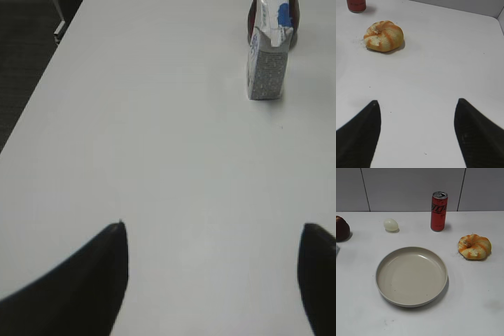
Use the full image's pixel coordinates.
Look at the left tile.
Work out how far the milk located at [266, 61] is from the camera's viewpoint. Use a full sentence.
The camera depth at the milk located at [266, 61] is 14.6 inches.

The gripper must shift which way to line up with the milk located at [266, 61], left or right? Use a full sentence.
To reach the milk located at [266, 61], the hand has to go right.

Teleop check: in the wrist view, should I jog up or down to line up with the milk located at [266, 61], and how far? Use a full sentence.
According to the wrist camera, the milk located at [266, 61] sits relative to the claw's center line at 1.6 inches up.

